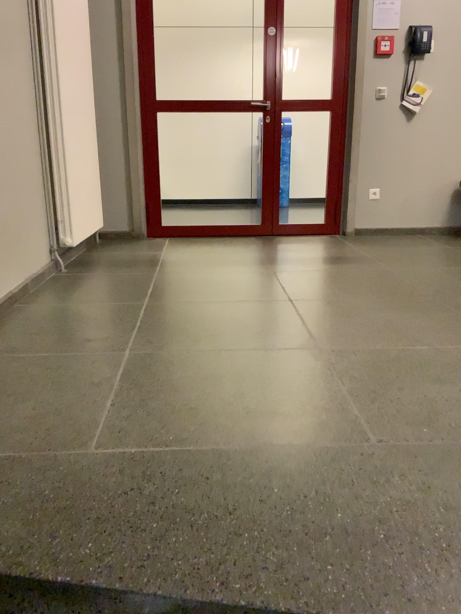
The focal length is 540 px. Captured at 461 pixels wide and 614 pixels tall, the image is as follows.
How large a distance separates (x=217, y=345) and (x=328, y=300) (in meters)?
0.83

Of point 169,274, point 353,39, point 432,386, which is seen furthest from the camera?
point 353,39

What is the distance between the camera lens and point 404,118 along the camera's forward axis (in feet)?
14.4

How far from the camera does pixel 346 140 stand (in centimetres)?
438

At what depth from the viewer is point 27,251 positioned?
2.84 m

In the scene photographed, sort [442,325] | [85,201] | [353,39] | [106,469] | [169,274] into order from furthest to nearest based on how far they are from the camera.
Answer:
[353,39]
[85,201]
[169,274]
[442,325]
[106,469]

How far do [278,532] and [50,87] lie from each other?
2935 mm

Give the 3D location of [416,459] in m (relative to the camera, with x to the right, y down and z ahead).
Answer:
(0.45, 0.37, 1.32)

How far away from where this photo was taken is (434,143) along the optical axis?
4.46 metres

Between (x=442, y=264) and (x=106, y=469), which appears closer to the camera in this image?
(x=106, y=469)

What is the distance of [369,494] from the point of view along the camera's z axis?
1187 mm

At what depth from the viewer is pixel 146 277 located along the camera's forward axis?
124 inches

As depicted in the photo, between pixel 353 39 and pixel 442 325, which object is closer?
pixel 442 325

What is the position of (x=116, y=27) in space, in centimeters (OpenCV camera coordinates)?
(-88, -215, 409)

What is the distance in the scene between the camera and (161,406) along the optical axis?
1.59 metres

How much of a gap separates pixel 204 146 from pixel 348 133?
1.20 metres

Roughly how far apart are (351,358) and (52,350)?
1.10 metres

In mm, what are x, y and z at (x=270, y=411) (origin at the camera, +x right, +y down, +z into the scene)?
(116, 302, 1567)

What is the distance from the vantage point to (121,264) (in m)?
3.49

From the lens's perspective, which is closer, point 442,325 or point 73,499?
point 73,499

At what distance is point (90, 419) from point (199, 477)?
42 centimetres

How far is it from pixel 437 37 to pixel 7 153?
3467 mm

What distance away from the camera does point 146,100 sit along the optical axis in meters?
4.23
